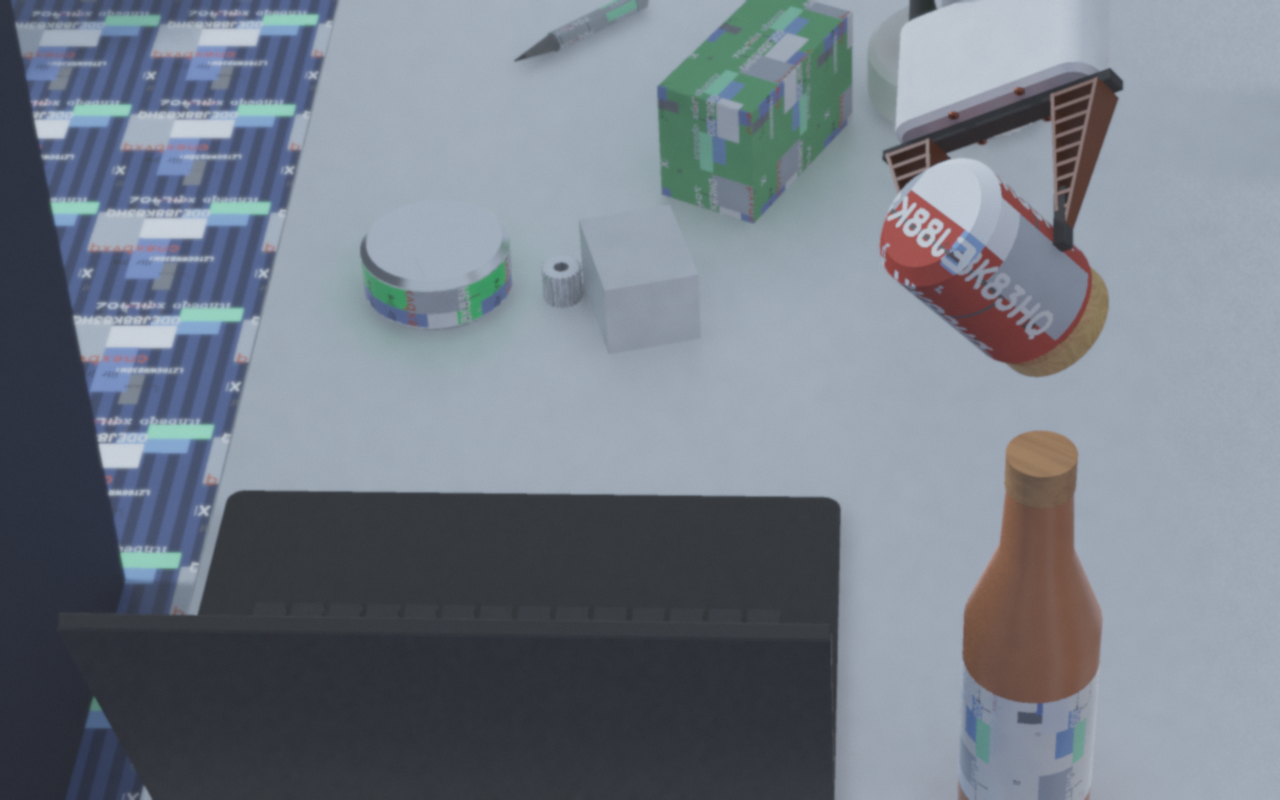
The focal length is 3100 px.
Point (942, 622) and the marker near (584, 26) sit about 0.57 m from each other.
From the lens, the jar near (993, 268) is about 1.28 m away.
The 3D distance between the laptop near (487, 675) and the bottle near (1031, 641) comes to 0.23 m.
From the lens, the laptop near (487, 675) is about 1.31 m away.
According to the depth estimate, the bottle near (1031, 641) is 1.32 m from the camera.
